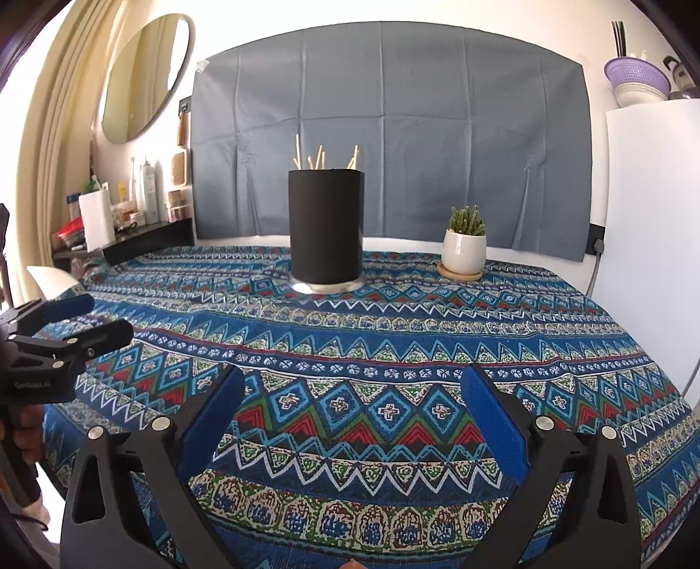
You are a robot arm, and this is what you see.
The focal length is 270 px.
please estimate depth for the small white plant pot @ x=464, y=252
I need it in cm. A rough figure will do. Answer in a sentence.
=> The camera is 40 cm from the small white plant pot @ x=464, y=252.
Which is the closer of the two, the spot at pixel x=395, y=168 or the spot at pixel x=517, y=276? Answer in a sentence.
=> The spot at pixel x=517, y=276 is closest.
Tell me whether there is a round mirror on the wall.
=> Yes, a round mirror hangs on the wall at the left.
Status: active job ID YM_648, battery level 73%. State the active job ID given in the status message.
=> The active job ID is YM_648.
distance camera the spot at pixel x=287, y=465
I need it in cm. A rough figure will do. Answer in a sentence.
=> That's 13 cm.
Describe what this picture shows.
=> A gripper with blue-padded jaws faces a table covered in a blue patterned cloth, with a black cylinder holding thin wooden sticks and a small potted plant near a grey sheet on the wall.
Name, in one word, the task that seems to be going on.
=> Manipulation
